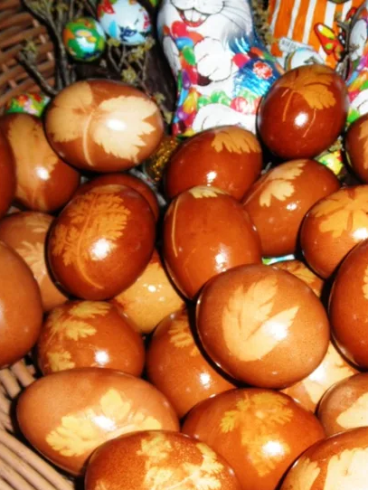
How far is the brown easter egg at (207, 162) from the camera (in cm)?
36.0
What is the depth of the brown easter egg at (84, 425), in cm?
26.5
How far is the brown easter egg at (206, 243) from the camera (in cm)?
30.2
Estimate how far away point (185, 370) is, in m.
0.280
